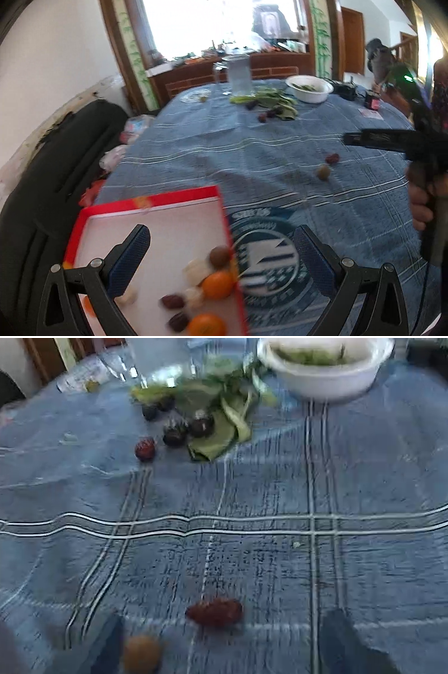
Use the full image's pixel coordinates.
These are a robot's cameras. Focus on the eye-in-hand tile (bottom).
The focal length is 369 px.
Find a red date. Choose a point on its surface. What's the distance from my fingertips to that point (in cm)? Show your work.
Where the fingertips would meet: at (223, 625), depth ≈ 12.9 cm
Red date: at (214, 612), depth ≈ 20.3 cm
Forward = object depth − fingertip depth = 20.3 − 12.9 = 7.4 cm
Right of the fingertips ≈ -0.4 cm
Down from the fingertips ≈ 1.3 cm
Total distance = √(forward² + right² + down²) = √(7.4² + (-0.4)² + 1.3²) = 7.5 cm
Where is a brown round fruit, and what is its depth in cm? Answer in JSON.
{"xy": [141, 655], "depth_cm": 18.6}
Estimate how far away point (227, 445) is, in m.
0.333
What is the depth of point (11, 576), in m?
0.268
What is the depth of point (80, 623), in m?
0.223
